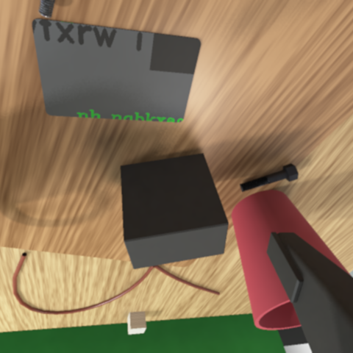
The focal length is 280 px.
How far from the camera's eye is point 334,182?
0.270 m

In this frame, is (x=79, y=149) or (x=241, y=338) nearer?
(x=79, y=149)

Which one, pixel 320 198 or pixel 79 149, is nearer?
pixel 79 149

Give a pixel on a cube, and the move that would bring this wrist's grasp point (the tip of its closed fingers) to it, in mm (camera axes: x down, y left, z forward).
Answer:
(136,322), offset (195, 45, 317)

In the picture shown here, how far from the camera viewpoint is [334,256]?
8.42 inches

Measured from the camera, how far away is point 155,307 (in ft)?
1.391

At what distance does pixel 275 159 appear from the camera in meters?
0.232

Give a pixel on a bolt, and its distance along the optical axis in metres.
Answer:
(283, 174), 0.234 metres

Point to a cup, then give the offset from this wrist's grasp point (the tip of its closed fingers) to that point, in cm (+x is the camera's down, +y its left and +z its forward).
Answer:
[255, 260], offset (4.4, -7.7, 12.4)

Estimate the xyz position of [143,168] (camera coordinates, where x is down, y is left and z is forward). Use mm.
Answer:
(-6, 24, 203)

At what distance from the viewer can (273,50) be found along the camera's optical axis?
0.540 ft

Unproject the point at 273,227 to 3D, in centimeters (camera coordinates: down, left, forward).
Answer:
(4.1, -7.8, 22.8)

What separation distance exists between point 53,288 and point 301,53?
13.49 inches

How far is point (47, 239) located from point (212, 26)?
0.224m

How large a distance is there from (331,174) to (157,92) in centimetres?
18.6

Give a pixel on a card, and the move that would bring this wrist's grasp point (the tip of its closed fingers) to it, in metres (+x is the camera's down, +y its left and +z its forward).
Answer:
(114, 71), offset (-0.081, 0.020, 0.058)

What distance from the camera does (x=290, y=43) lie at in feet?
0.535

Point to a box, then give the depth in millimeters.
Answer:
[171, 211], 175 millimeters

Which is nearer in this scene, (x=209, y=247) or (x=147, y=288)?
(x=209, y=247)

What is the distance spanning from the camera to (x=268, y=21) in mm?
152

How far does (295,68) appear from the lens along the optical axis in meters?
0.175

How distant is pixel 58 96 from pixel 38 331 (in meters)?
0.496
